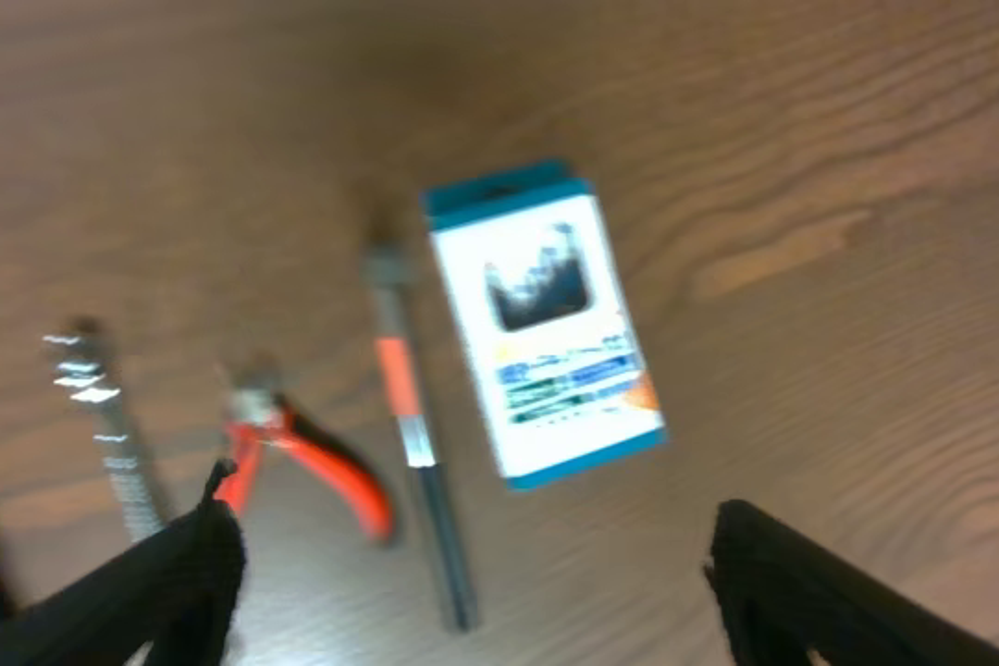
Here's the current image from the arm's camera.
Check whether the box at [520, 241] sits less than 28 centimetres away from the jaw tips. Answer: Yes.
